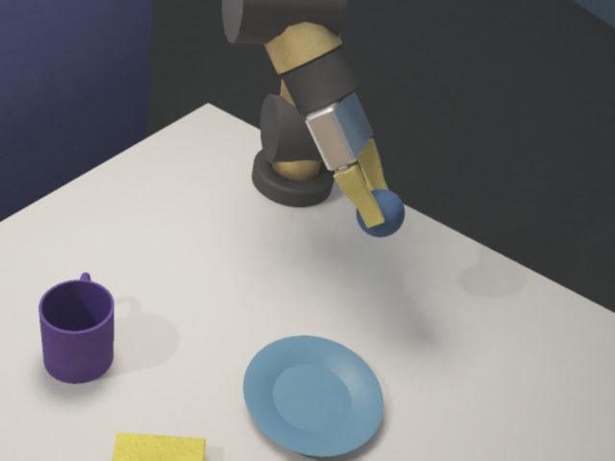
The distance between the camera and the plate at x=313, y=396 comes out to 800 millimetres.
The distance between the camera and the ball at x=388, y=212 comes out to 771 millimetres.
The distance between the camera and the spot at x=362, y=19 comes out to 3412 millimetres.
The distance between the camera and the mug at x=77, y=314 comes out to 789 millimetres.
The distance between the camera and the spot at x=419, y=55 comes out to 3228 millimetres.
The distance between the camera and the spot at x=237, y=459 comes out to 726 millimetres.
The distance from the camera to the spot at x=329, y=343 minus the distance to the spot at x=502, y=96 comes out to -2218 millimetres.
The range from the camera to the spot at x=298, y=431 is 757 millimetres.
